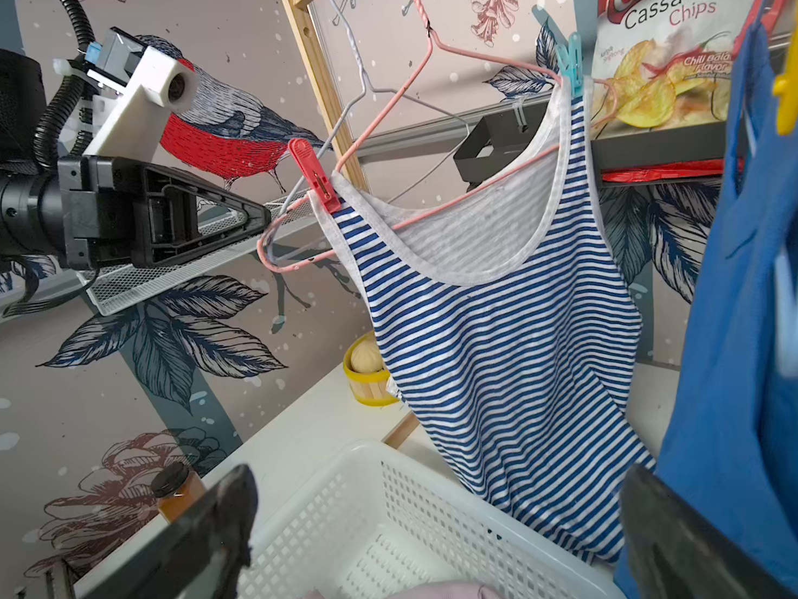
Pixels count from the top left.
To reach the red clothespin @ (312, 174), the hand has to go left.
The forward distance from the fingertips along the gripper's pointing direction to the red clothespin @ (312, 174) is 23.8 cm.
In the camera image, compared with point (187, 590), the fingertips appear higher.
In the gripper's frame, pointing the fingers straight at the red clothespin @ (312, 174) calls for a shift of 10.3 cm to the left and 2.2 cm up.
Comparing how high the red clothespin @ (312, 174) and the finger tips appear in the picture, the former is higher.
